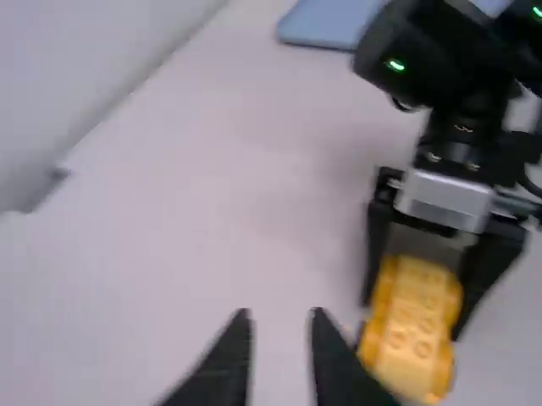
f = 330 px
From the camera's point of view, is the point at (473, 156) or the point at (346, 359) farther away? Answer: The point at (473, 156)
What's the depth to the point at (360, 132)? (in mm) Answer: 381 mm
How far does the point at (354, 96) lie from the point of view of this shot? (in mm) Answer: 421 mm
How far does the point at (76, 233) lie from the point of view of this shot? (in mm) Answer: 330 mm
